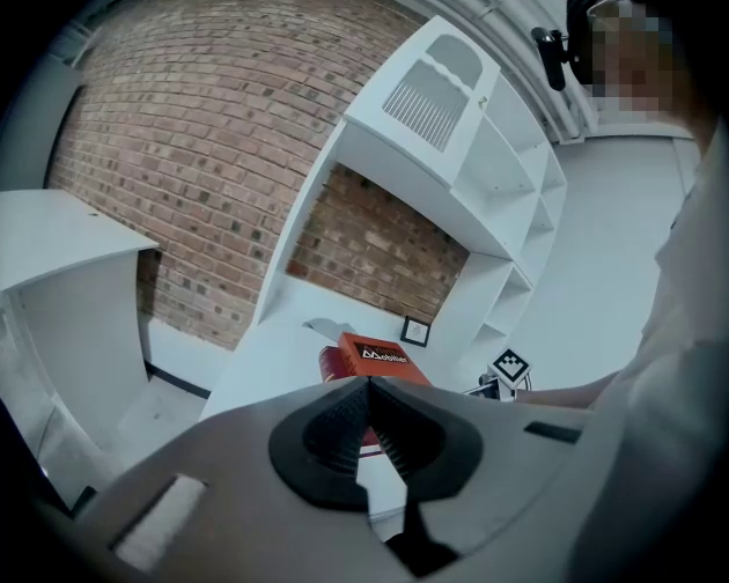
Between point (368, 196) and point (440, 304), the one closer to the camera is point (368, 196).
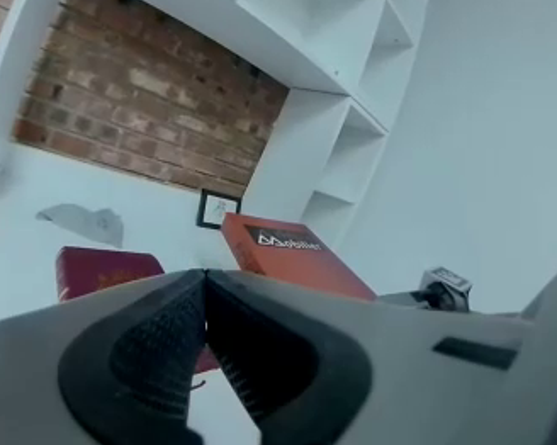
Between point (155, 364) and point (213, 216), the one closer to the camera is point (155, 364).
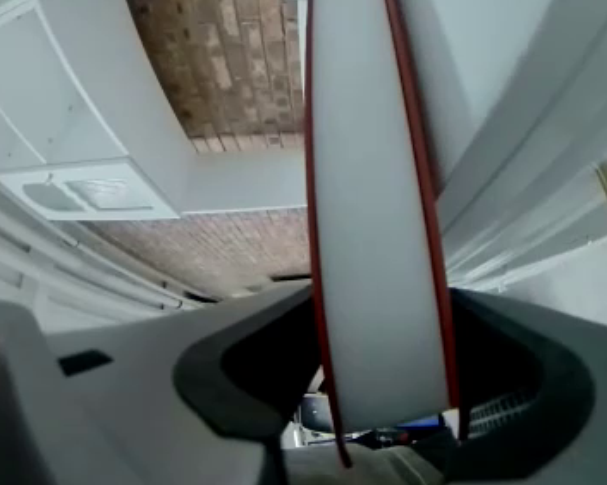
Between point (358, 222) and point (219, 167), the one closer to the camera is point (358, 222).
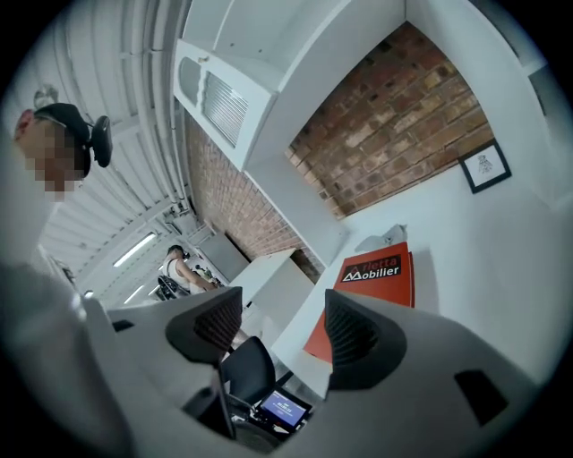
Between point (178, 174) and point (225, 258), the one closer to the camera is point (178, 174).
